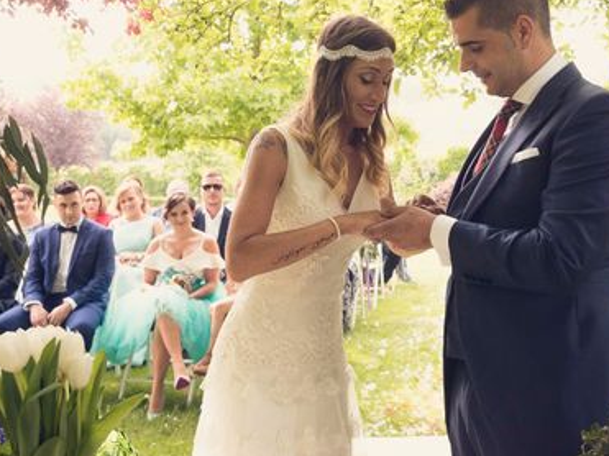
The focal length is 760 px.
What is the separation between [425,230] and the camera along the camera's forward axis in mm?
1957

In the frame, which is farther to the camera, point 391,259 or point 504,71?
point 391,259

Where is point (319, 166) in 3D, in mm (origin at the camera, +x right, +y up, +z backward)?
(47, 185, -2313)

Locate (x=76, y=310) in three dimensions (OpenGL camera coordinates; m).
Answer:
(-1.64, -0.60, -5.64)

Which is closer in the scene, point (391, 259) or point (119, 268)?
point (119, 268)

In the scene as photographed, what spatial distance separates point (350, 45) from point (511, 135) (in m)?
0.60

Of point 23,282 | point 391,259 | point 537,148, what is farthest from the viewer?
point 391,259

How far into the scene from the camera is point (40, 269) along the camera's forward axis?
582 centimetres

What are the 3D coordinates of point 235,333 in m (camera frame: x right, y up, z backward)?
(-0.22, -0.34, -2.42)

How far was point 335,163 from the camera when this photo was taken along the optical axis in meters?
2.32

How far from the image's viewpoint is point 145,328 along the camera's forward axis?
581 centimetres

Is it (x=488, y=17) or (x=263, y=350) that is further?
(x=263, y=350)

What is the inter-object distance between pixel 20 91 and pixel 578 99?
1552 cm

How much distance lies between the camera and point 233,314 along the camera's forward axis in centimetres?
247

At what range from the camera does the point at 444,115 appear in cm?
1202

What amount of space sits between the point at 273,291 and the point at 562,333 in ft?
3.06

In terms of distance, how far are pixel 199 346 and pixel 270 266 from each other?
3.88 meters

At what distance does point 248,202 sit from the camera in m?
2.26

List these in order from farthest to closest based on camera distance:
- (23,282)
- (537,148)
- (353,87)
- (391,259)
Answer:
(391,259) → (23,282) → (353,87) → (537,148)

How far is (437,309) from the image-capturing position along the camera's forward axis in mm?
10461

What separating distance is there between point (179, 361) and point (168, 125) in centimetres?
612

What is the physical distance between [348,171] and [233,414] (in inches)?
33.4

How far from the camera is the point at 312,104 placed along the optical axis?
235cm
